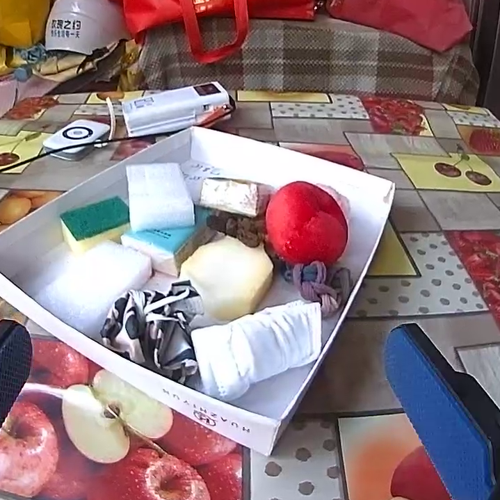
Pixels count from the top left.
Prompt: If a sideways scanning beam hits the black-and-white patterned scrunchie at column 149, row 327 after the red plush ball at column 307, row 220, is it travelling toward the left or right?
Response: left

Prompt: Rotate the picture 90 degrees clockwise. Does the white helmet at column 81, row 24 end up below or above the white foam block at column 159, row 196?
Response: above

Prompt: By the rule that equal-sized things look smaller with distance, which of two equal-sized objects at these positions would seem largest, the green-and-yellow sponge at column 93, row 224 or the white helmet at column 81, row 24?
Response: the green-and-yellow sponge

Prompt: Packing a shelf left to right in the order shown in the photo, does the white foam block at column 159, row 196 go in before or after the red plush ball at column 307, row 220?
Response: before

